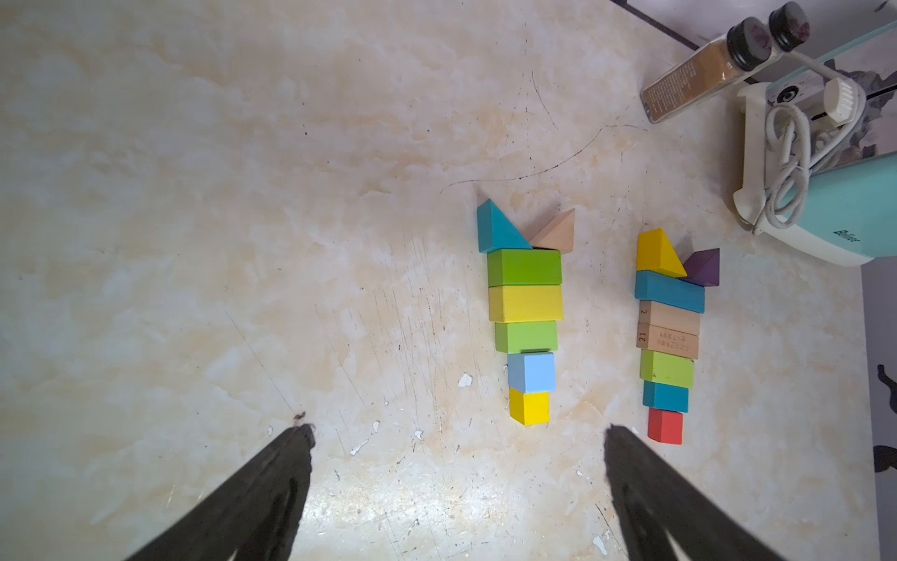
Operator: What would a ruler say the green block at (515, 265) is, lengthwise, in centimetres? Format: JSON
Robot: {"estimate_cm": 6.7}
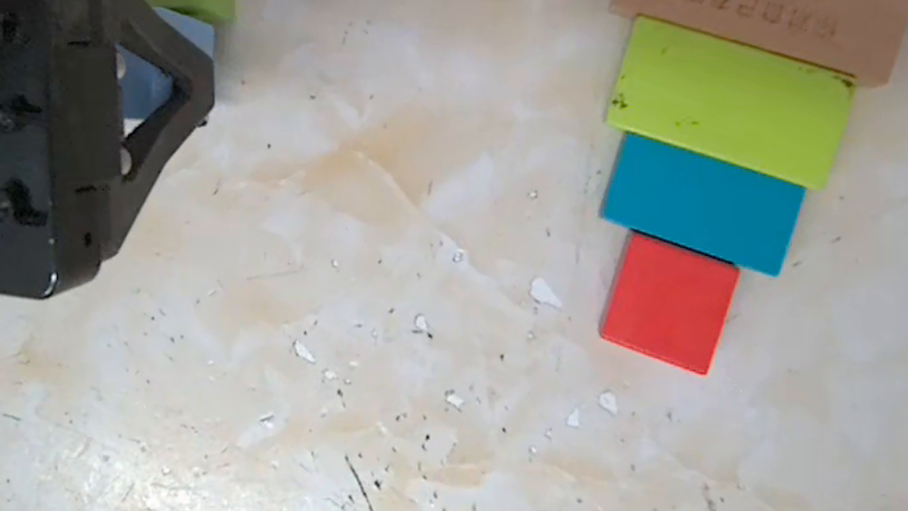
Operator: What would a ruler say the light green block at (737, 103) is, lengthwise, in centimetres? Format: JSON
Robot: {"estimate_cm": 6.1}
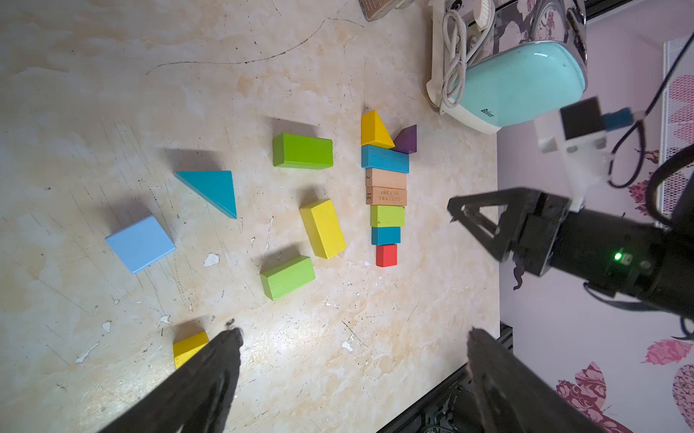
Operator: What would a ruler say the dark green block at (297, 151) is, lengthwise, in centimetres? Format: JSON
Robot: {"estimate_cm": 6.6}
